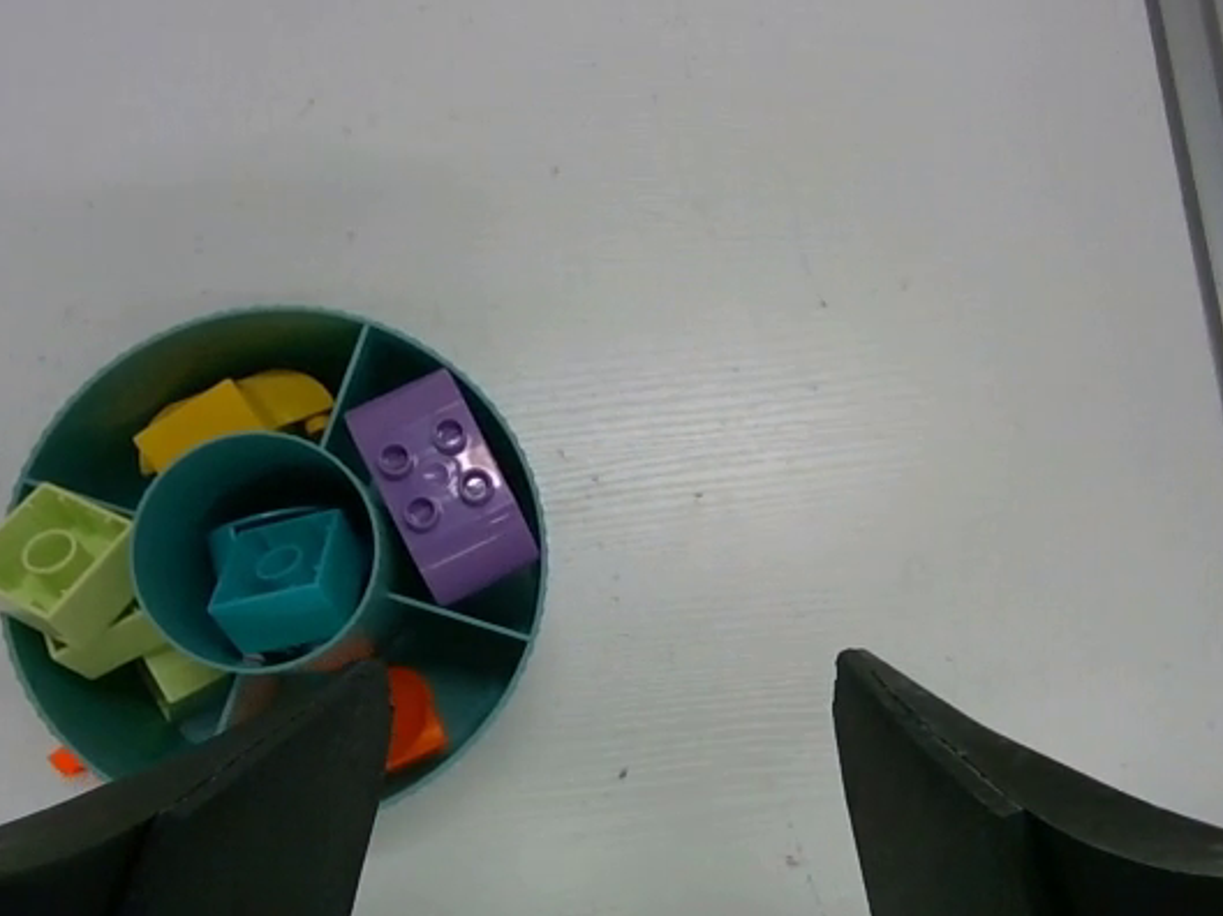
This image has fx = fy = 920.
Question: Can the hand, opened 0.7 inches, get around the purple brick @ (x=419, y=440)?
Answer: no

Question: How big is the purple brick @ (x=419, y=440) along its longest side?
Answer: The actual length of the purple brick @ (x=419, y=440) is close to 2.3 inches.

Question: How far is the round teal dish @ (x=470, y=648) away from the small orange stub @ (x=419, y=736)?
Answer: The direct distance between the round teal dish @ (x=470, y=648) and the small orange stub @ (x=419, y=736) works out to 1.2 inches.

